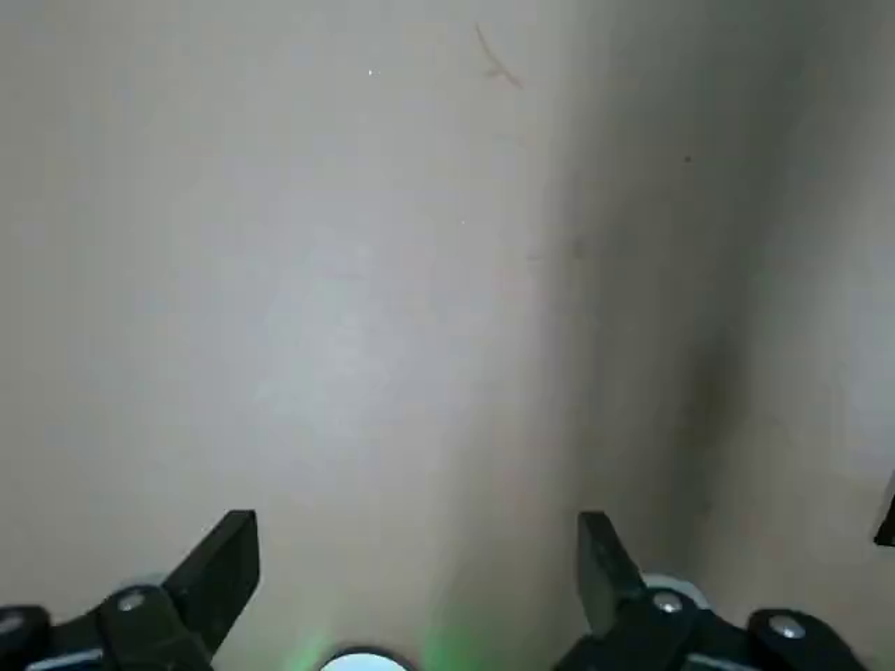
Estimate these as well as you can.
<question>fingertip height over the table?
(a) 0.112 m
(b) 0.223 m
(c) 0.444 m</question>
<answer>(c) 0.444 m</answer>
